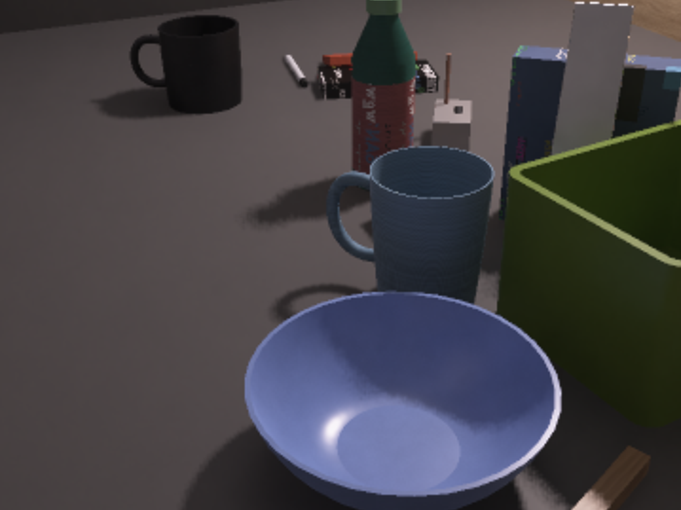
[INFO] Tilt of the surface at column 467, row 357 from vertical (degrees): 36
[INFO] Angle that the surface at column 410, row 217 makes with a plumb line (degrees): 3
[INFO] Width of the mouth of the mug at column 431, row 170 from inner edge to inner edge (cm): 8.2
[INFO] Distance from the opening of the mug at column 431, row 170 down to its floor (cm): 10.2
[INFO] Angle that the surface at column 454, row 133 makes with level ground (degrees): 89
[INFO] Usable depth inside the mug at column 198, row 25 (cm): 8.6
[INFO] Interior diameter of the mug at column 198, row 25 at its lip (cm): 8.6
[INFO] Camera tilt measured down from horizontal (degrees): 31
